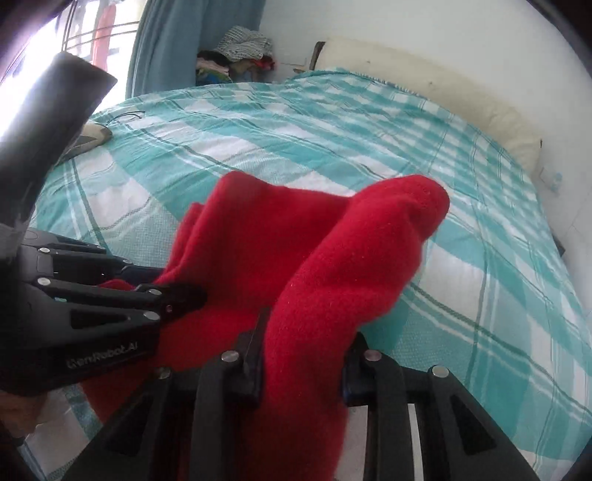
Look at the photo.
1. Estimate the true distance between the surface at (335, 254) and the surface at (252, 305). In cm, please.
6.0 cm
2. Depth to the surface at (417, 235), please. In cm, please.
10.8 cm
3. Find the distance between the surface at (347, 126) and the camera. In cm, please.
56.8 cm
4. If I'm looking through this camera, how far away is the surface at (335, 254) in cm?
9.8 cm
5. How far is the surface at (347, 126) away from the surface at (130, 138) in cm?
55.4 cm
